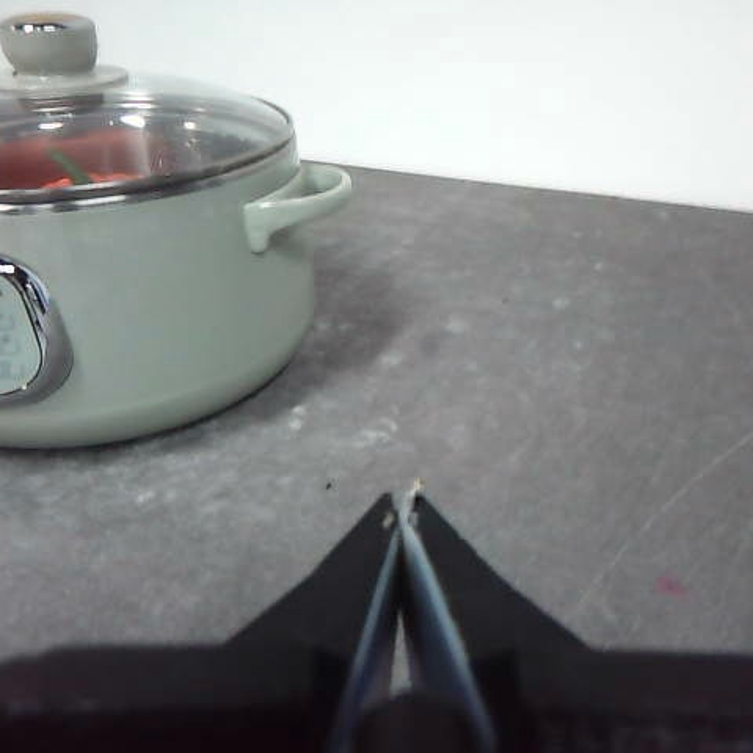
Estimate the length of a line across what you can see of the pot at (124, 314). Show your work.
Real span ≈ 19.4 cm
Opposite edges: (119, 68), (119, 441)
Apparent span = 441 − 68 = 373 px
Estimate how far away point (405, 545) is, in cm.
11.1
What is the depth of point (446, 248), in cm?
61.1
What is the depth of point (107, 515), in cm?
32.7
